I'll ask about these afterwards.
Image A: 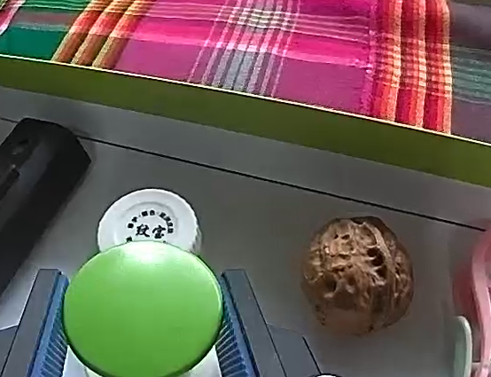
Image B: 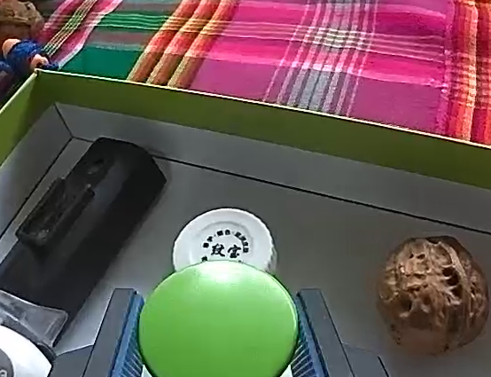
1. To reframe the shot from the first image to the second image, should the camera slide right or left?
Left
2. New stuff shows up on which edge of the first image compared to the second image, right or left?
Right
